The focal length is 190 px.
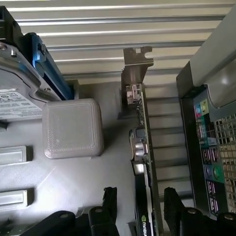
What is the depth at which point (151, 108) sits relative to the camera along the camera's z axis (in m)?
0.249

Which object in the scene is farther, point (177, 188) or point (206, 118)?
point (177, 188)

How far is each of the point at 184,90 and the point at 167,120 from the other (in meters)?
0.044

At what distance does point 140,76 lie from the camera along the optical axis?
0.476ft

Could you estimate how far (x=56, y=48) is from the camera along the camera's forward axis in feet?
0.867

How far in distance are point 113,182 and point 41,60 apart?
0.526 feet

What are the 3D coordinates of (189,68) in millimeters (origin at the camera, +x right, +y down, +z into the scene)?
(76, -53, 201)

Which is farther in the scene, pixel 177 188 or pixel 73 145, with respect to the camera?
pixel 177 188

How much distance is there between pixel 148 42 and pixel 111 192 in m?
0.214

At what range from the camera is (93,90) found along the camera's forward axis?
248mm

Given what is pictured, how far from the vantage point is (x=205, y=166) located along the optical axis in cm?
21.1

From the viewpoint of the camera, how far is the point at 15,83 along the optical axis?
12.7 cm

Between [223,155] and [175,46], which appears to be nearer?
[223,155]

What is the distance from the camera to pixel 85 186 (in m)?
0.224

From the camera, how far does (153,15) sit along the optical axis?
0.276m

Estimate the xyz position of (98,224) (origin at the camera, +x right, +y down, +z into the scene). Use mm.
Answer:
(-9, 46, 83)

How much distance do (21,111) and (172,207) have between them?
161 mm
